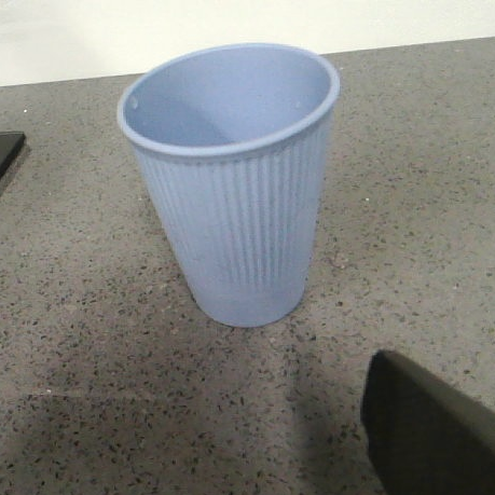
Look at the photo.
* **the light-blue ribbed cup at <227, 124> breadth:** 3 inches.
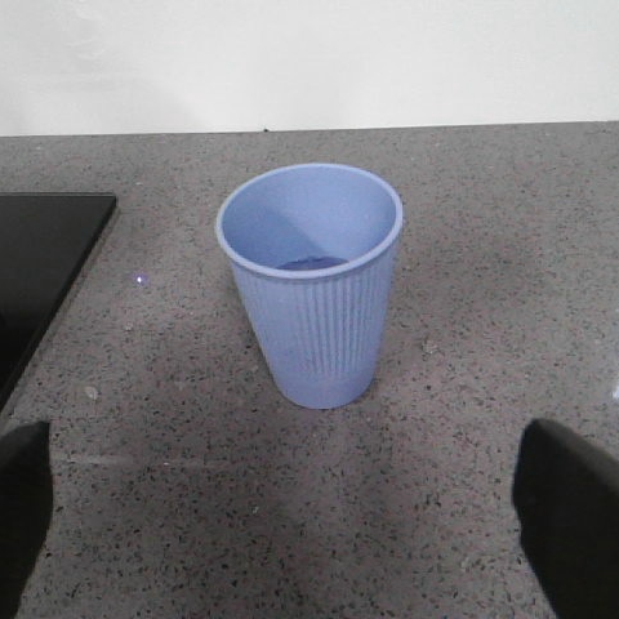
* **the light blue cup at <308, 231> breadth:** 3 inches.
